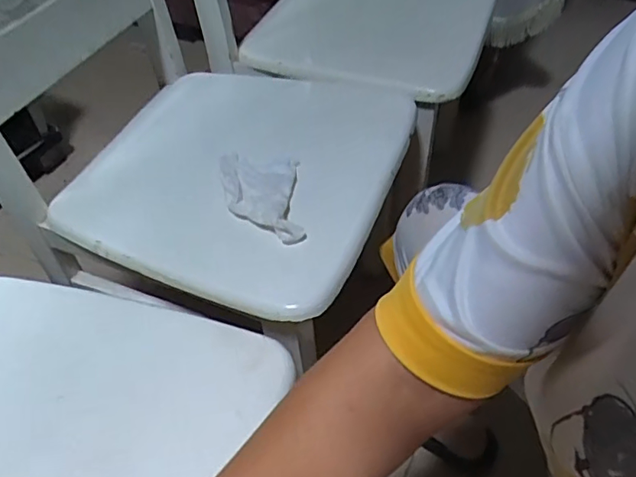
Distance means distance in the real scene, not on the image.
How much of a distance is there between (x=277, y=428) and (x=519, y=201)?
0.202 m

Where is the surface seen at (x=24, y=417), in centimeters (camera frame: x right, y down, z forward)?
(-27.1, 16.5, 49.7)

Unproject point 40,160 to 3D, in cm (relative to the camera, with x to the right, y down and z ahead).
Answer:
(-69.8, -19.7, 135.9)

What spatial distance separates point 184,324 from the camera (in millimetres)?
571

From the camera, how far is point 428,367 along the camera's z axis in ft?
1.029

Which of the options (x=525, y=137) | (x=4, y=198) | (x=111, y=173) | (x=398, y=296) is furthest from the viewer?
(x=111, y=173)

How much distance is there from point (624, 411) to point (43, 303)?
0.542 m

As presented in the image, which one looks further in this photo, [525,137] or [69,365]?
[69,365]

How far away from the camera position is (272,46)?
0.986m

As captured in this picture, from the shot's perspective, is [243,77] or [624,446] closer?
[624,446]

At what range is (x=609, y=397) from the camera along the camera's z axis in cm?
27.9

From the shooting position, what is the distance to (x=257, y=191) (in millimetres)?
648

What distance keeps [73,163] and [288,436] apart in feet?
4.053

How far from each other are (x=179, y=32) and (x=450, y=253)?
1855 millimetres

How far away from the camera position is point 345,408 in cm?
32.4

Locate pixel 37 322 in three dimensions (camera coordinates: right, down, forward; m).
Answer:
(-0.290, 0.087, 0.557)

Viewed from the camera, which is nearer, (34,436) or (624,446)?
(624,446)

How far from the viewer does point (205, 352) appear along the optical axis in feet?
1.781

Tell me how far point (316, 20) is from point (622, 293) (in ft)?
3.063

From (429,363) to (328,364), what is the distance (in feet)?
0.217

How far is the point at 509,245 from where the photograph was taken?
0.938 ft

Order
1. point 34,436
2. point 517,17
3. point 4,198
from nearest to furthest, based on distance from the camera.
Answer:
point 34,436 → point 4,198 → point 517,17

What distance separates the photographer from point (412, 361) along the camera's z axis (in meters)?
0.316
